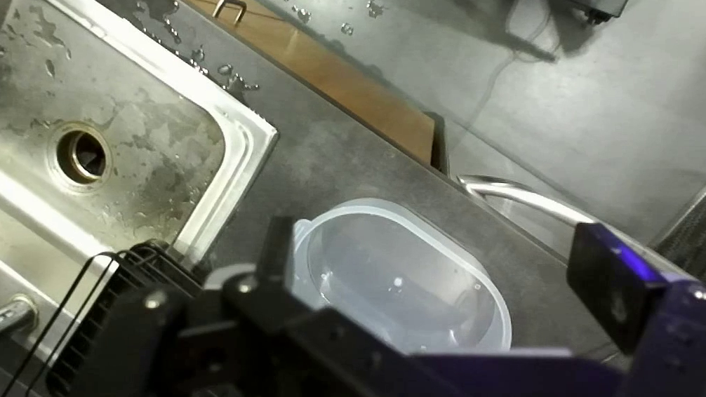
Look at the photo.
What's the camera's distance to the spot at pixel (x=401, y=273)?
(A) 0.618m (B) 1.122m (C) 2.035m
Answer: (A)
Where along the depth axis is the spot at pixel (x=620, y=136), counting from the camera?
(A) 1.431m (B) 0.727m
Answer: (A)
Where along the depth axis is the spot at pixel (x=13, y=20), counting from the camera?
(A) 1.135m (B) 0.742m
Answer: (B)
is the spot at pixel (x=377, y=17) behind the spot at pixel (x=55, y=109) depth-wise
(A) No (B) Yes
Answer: (B)
